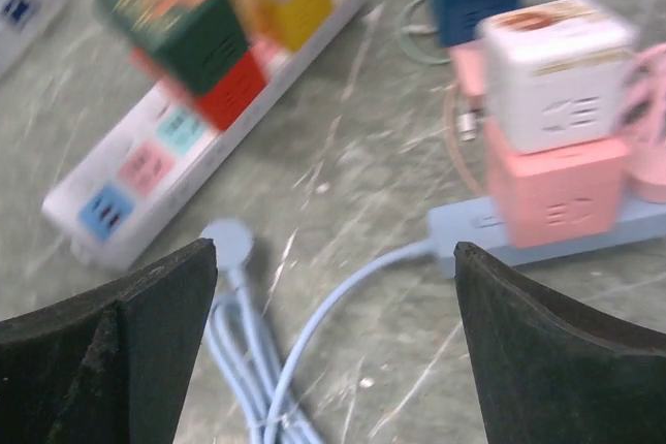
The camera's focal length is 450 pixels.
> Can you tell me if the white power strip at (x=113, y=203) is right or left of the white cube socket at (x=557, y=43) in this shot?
Left
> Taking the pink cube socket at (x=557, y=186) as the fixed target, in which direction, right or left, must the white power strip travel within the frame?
Right
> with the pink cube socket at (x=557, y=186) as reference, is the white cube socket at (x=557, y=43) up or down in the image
Up
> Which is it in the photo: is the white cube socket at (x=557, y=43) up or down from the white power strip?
Up
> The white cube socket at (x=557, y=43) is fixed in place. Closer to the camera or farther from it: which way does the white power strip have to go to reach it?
Closer
